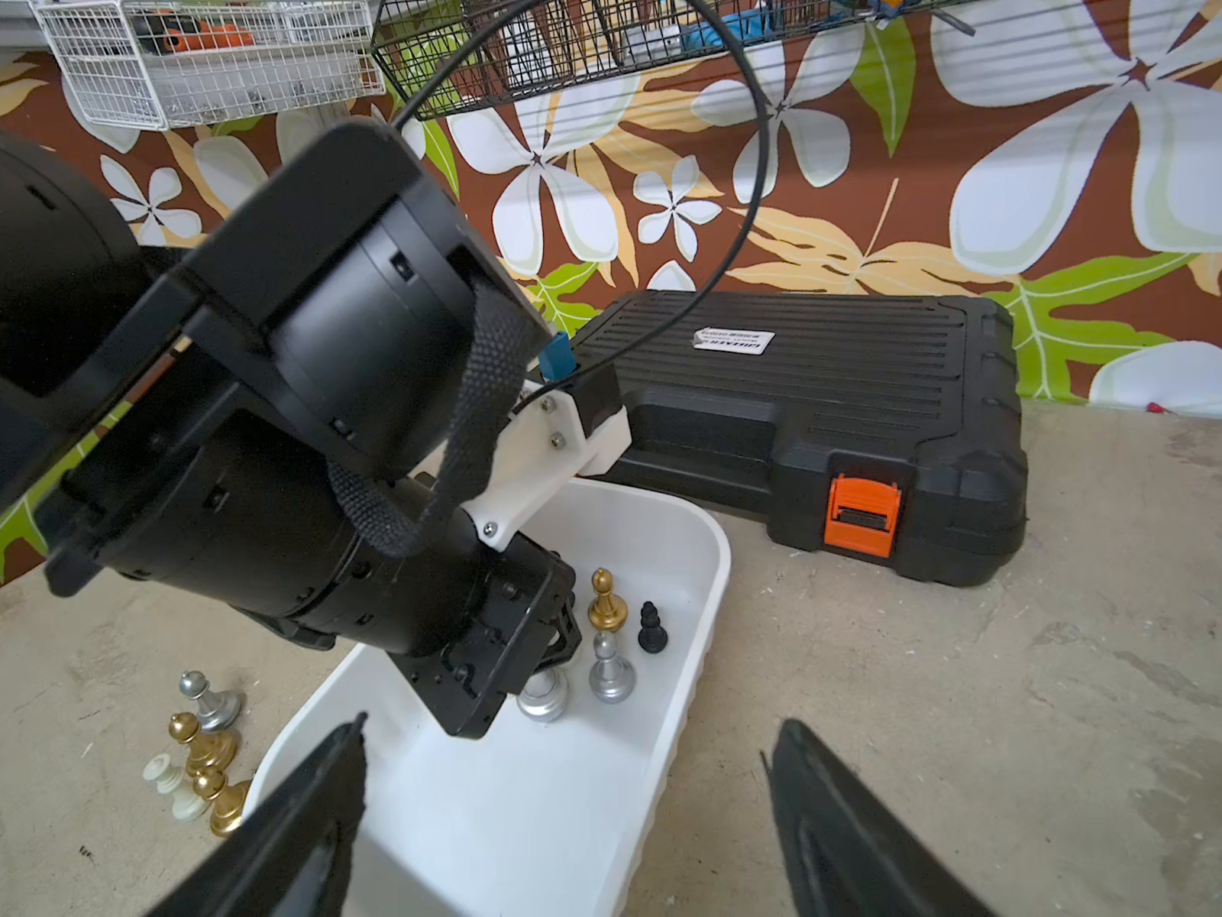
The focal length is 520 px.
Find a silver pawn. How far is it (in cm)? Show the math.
Location: (219, 704)
Edge pixels: (180, 691), (235, 718)
Apparent size = √((235 − 180)² + (718 − 691)²) = 61 px
Real size ≈ 3.5 cm
Distance = focal length × real size ÷ apparent size = 520 × 3.5 ÷ 61 = 29.8 cm
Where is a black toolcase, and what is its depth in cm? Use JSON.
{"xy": [851, 434], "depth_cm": 31.7}
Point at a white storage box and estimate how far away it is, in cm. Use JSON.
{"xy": [509, 819], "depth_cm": 25.0}
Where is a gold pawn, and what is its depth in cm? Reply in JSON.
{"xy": [606, 613], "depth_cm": 32.1}
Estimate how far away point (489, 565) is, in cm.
19.7
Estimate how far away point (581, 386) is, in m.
0.21
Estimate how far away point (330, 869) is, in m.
0.08
